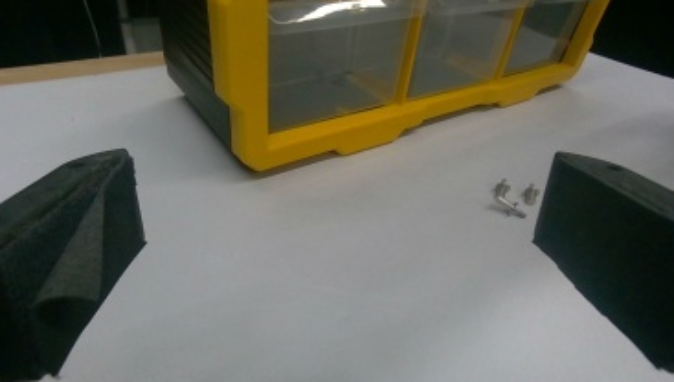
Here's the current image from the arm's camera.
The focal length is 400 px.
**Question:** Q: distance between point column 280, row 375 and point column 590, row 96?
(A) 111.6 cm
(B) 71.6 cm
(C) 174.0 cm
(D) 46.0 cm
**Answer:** (D)

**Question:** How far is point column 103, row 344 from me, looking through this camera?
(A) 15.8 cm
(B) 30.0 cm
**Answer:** (A)

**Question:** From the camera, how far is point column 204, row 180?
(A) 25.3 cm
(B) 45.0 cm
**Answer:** (A)

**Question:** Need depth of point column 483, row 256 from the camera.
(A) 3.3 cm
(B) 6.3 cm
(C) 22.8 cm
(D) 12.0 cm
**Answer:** (C)

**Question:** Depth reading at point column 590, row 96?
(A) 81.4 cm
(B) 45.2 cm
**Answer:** (B)

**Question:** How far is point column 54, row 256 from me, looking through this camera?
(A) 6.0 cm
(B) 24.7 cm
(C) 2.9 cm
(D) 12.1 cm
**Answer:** (A)

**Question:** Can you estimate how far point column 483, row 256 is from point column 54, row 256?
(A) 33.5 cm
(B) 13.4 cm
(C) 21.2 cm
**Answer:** (C)

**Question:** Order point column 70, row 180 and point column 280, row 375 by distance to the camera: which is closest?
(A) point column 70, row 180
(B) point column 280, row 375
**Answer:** (A)

